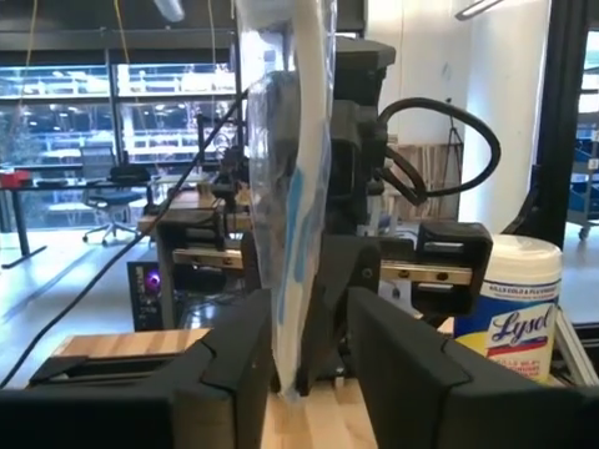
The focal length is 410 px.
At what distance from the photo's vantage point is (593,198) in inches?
162.49

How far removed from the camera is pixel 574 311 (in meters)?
2.73

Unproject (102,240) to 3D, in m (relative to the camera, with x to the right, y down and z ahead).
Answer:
(-2.216, 0.175, 4.417)

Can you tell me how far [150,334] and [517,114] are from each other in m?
4.29

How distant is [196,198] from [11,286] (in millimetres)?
2232

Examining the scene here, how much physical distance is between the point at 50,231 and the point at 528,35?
5240 millimetres

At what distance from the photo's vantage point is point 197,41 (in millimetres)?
4230

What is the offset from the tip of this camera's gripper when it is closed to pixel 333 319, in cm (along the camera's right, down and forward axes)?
(1.3, 2.6, 8.8)

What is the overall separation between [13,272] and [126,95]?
210.9 cm

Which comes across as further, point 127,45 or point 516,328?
point 127,45

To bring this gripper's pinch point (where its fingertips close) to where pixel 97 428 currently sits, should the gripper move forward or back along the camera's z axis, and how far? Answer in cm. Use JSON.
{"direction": "back", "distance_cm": 7.6}

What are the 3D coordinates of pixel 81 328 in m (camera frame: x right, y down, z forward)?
(-1.397, 0.667, 2.494)

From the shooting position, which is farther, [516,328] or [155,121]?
[155,121]

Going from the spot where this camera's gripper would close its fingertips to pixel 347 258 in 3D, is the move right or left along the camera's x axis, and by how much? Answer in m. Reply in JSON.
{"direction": "right", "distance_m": 0.020}

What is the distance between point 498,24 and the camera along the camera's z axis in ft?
13.26

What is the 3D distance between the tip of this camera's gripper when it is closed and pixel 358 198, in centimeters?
13.2

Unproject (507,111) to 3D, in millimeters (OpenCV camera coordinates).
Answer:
(2040, -1113, 4084)

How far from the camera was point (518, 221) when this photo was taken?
585mm

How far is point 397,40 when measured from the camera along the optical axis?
4716 mm

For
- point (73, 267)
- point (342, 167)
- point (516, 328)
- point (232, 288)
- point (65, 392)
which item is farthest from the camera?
point (73, 267)

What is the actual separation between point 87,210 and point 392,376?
488.4 centimetres

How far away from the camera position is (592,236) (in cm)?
445.1

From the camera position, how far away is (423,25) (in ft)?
15.47

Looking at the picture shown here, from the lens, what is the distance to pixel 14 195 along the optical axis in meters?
3.91

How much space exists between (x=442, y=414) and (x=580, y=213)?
16.443ft

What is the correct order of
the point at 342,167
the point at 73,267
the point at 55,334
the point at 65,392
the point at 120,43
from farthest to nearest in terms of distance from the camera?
the point at 120,43 > the point at 73,267 > the point at 55,334 > the point at 342,167 > the point at 65,392

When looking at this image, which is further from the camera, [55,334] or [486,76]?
[486,76]
